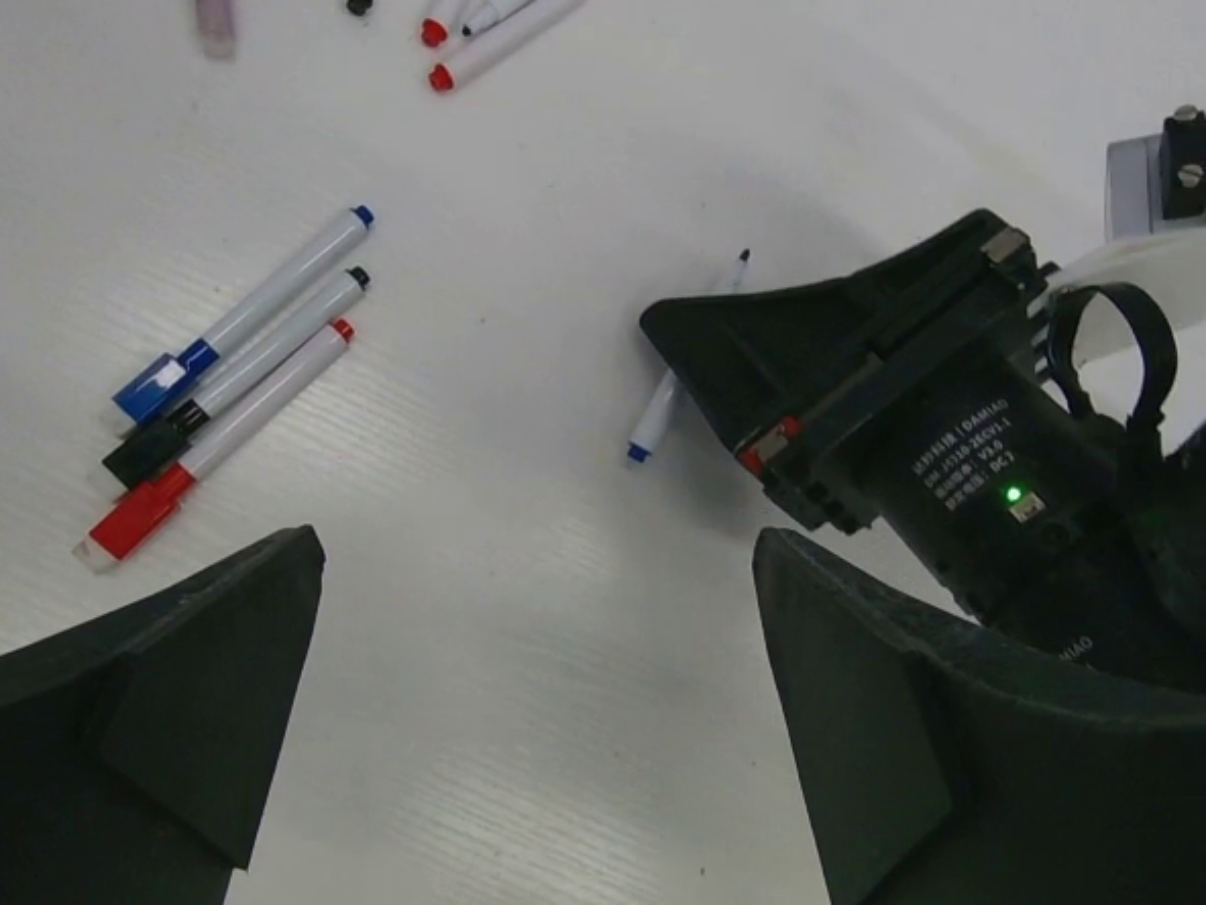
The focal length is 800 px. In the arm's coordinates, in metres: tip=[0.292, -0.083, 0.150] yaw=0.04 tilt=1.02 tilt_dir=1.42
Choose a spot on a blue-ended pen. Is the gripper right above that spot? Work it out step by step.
Blue-ended pen: pixel (170, 376)
Going straight down, the gripper lands at: (437, 543)
Gap right in the picture ≈ -0.087 m
Gap up in the picture ≈ 0.054 m
Picture right, in the arm's axes = (cos(yaw), sin(yaw)) = (cos(0.04), sin(0.04)) = (0.999, 0.040)
Picture up, in the arm's axes = (-sin(yaw), cos(yaw)) = (-0.040, 0.999)
Move = gap right × picture right + gap up × picture up = -0.087 × (0.999, 0.040) + 0.054 × (-0.040, 0.999) = (-0.089, 0.050) m
Target = tip + move = (0.292, -0.083) + (-0.089, 0.050) = (0.203, -0.033) m
Length of the move = √((-0.089)² + 0.050²) = 0.102 m
Lined up (within 0.02 m)? 0.102 ≥ 0.02, so no
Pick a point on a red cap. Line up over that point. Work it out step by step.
Red cap: pixel (143, 510)
Going straight down, the gripper lands at: (437, 543)
Gap right in the picture ≈ -0.094 m
Gap up in the picture ≈ 0.011 m
Picture right, in the arm's axes = (cos(yaw), sin(yaw)) = (cos(0.04), sin(0.04)) = (0.999, 0.040)
Picture up, in the arm's axes = (-sin(yaw), cos(yaw)) = (-0.040, 0.999)
Move = gap right × picture right + gap up × picture up = -0.094 × (0.999, 0.040) + 0.011 × (-0.040, 0.999) = (-0.094, 0.007) m
Target = tip + move = (0.292, -0.083) + (-0.094, 0.007) = (0.198, -0.076) m
Length of the move = √((-0.094)² + 0.007²) = 0.094 m
Already lined up (within 0.02 m)? 0.094 ≥ 0.02, so no
